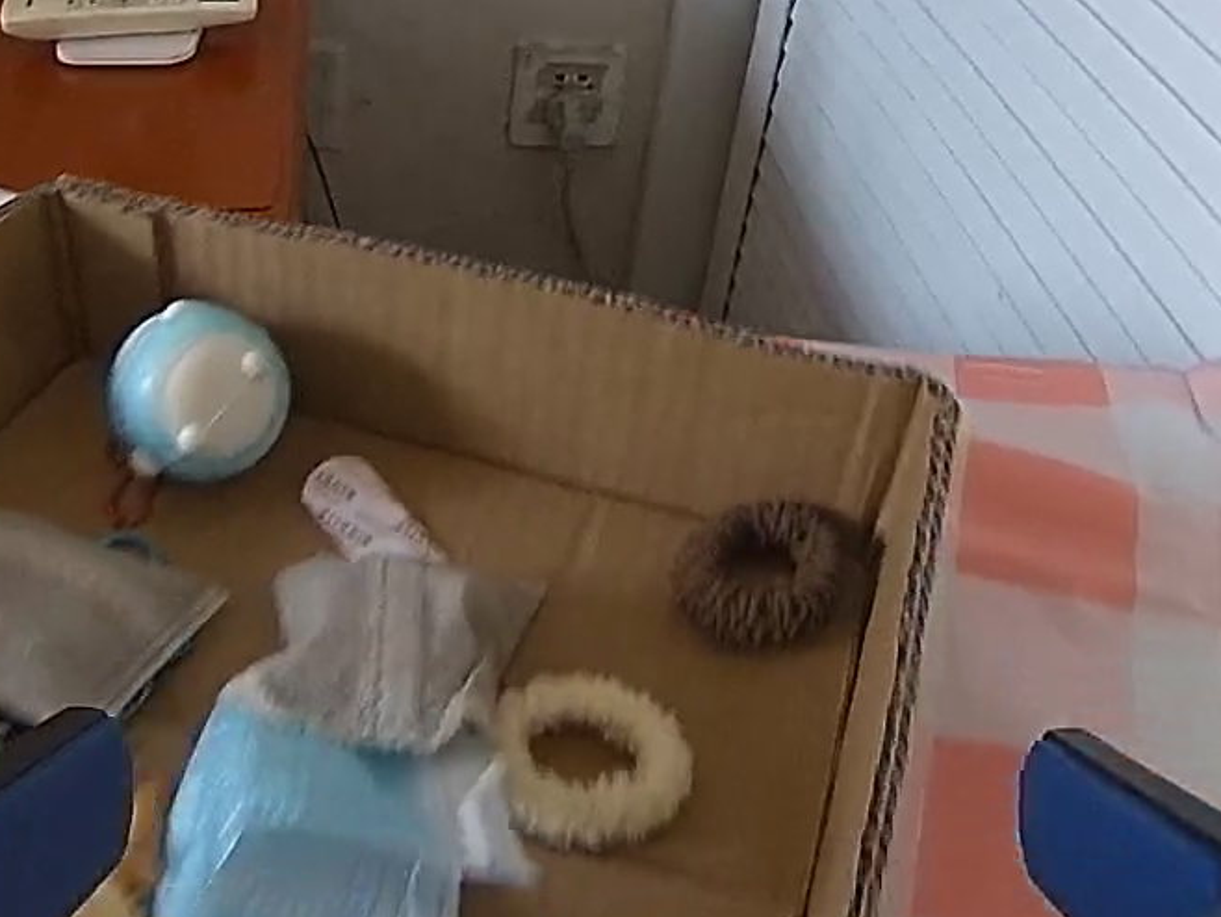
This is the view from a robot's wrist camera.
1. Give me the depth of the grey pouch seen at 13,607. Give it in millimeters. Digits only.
288
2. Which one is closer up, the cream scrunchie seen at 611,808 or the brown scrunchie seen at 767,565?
cream scrunchie
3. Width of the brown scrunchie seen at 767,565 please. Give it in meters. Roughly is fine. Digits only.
0.04
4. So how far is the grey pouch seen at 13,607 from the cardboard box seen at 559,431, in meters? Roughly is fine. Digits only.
0.15
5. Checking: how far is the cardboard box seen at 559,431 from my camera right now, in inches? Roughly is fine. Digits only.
14
